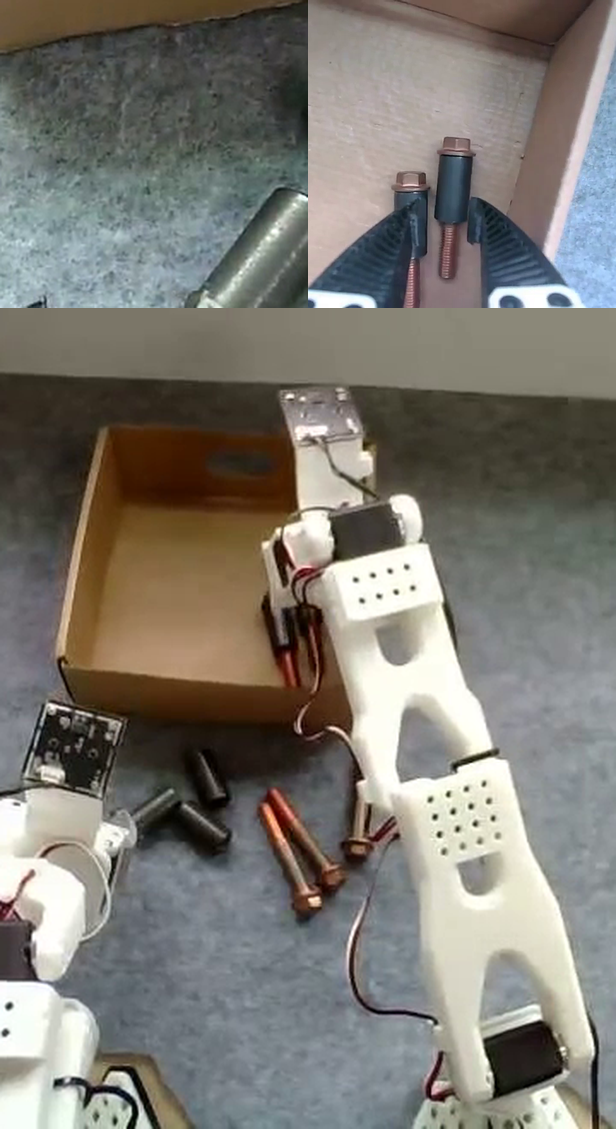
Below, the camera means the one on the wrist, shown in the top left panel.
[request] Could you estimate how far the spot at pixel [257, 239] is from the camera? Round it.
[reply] about 13cm
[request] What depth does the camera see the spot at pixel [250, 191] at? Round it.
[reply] about 15cm
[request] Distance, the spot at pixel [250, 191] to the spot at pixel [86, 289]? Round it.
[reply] about 4cm
